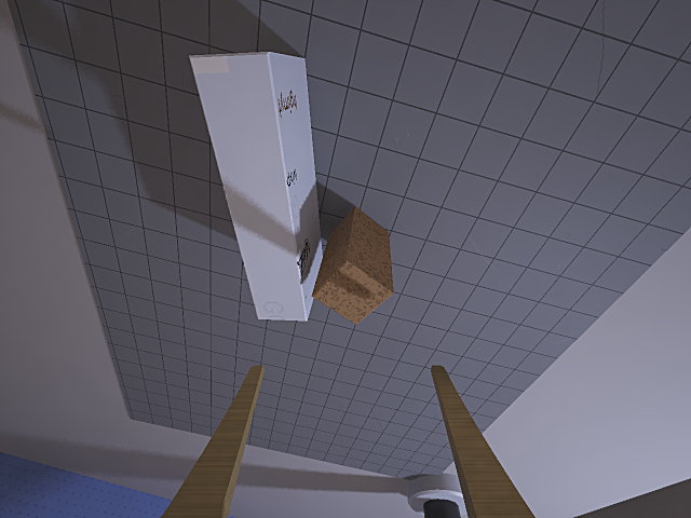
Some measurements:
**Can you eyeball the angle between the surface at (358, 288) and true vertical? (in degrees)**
90

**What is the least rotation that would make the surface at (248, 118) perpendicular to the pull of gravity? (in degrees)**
0

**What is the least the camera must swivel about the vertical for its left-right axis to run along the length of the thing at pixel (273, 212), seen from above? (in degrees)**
88

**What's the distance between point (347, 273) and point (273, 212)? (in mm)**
47

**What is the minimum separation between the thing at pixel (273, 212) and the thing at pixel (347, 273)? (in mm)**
6

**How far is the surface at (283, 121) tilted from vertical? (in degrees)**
1

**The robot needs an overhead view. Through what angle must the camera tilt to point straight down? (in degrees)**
33

